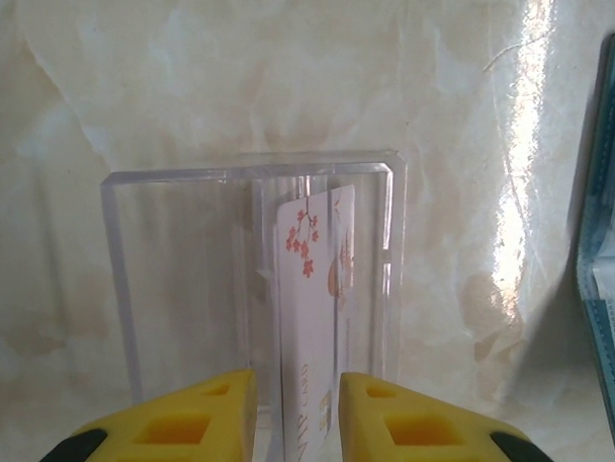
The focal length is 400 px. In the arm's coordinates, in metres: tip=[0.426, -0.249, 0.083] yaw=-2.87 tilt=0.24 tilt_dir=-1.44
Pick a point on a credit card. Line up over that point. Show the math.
Credit card: at (318, 293)
Going straight down, the gripper lands at: (293, 297)
Offset right in the picture ~ 0.006 m
Offset up in the picture ~ 0.015 m
Picture right, in the arm's axes = (cos(yaw), sin(yaw)) = (cos(-2.87), sin(-2.87)) = (-0.963, -0.268)
Picture up, in the arm's axes = (-sin(yaw), cos(yaw)) = (0.268, -0.963)
Move = offset right * picture right + offset up * picture up = 0.006 * (-0.963, -0.268) + 0.015 * (0.268, -0.963) = (-0.002, -0.016) m
Target = tip + move = (0.426, -0.249) + (-0.002, -0.016) = (0.424, -0.265) m
Distance to move = sqrt((-0.002)**2 + (-0.016)**2) = 0.016 m
Already lined up (within 0.02 m)? 0.016 < 0.02, so yes
